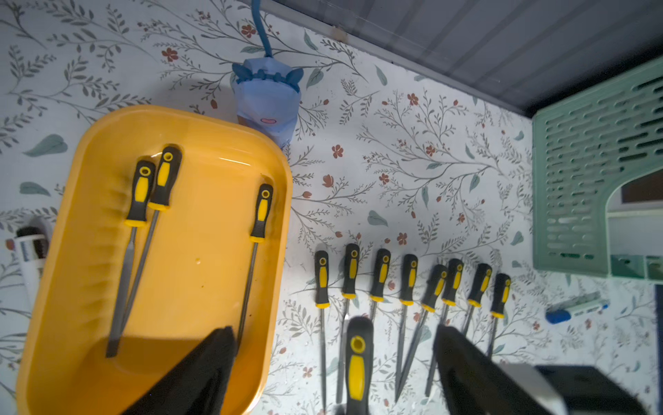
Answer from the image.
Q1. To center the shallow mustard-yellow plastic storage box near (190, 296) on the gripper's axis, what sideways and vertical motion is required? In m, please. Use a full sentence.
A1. Move the gripper 0.146 m to the left and 0.097 m down.

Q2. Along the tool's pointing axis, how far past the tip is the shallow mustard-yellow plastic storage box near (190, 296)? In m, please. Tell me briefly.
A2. 0.114 m more.

